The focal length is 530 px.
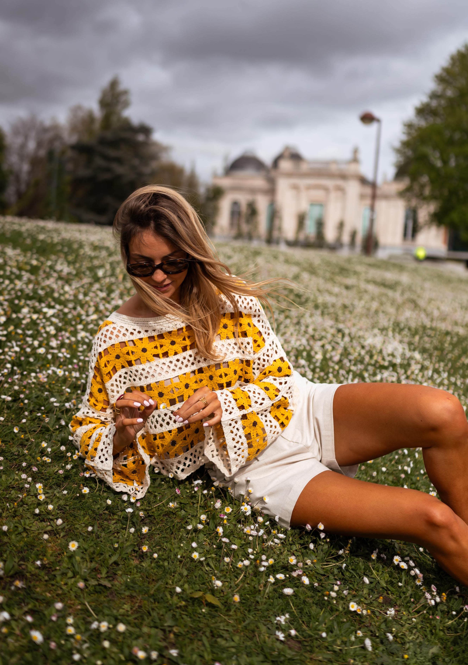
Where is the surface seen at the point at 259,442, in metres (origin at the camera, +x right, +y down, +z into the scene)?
(0.14, 0.61, 2.90)

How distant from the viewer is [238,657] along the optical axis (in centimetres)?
216

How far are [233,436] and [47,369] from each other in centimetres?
222

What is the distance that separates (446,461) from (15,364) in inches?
133

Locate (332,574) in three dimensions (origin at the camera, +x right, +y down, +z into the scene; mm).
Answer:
(522, 1284, 2797)

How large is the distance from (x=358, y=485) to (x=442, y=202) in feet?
103

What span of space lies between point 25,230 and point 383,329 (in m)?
7.17

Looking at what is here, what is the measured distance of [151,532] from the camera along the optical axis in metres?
2.89

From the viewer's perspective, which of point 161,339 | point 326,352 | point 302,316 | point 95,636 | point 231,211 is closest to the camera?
point 95,636

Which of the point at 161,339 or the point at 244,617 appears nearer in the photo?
the point at 244,617

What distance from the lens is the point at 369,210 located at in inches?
2331

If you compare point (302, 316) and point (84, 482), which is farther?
point (302, 316)

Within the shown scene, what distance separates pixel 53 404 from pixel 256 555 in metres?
1.94

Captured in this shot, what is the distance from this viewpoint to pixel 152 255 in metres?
2.68

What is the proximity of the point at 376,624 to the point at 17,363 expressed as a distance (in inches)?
130

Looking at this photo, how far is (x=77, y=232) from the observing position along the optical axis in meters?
12.9

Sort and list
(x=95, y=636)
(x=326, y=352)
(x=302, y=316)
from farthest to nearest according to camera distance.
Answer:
(x=302, y=316) → (x=326, y=352) → (x=95, y=636)

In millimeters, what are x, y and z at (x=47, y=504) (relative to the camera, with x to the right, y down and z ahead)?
(-1030, 955, 2918)

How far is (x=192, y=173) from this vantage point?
65.2 metres

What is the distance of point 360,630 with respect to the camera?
8.09ft

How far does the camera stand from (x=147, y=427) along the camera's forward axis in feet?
9.64

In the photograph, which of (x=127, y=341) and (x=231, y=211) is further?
(x=231, y=211)

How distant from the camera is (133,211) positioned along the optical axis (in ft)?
8.74
